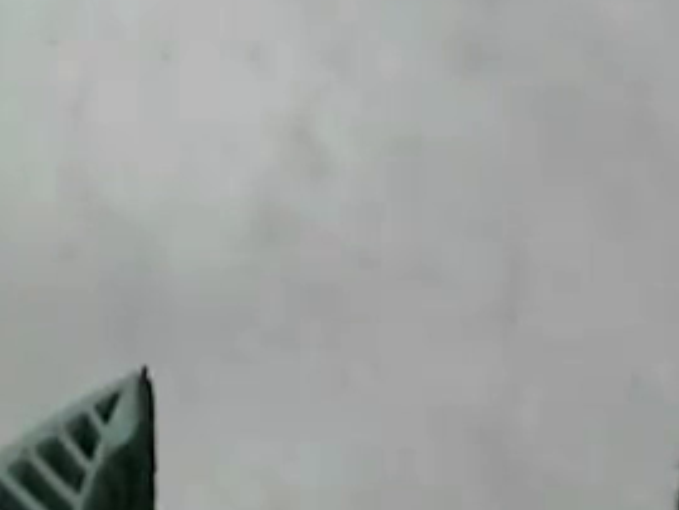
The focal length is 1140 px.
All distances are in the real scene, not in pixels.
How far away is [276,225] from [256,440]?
3.2 centimetres

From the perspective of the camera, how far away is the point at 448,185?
17.4 centimetres

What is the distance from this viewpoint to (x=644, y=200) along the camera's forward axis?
0.569 ft

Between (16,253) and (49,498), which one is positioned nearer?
(49,498)

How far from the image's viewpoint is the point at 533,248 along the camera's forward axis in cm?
17.3

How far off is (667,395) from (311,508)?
0.176ft

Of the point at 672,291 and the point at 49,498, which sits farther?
the point at 672,291

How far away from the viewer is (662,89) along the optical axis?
175mm

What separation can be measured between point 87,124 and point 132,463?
7.7 cm

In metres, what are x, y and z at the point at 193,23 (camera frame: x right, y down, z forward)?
(-0.023, -0.036, 0.177)

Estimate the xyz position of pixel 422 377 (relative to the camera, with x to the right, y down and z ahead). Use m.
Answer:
(0.012, 0.018, 0.171)

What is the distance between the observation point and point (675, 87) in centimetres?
17.5

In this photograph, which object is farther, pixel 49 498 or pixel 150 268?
pixel 150 268

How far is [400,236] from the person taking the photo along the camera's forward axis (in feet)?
0.568

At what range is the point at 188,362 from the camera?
6.75 inches

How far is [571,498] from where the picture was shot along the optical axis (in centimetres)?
16.9

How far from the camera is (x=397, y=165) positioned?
17.4 centimetres

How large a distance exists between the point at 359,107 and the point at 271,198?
0.019m

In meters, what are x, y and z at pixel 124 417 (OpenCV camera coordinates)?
(-0.021, 0.016, 0.113)

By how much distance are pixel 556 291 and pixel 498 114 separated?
0.091 ft
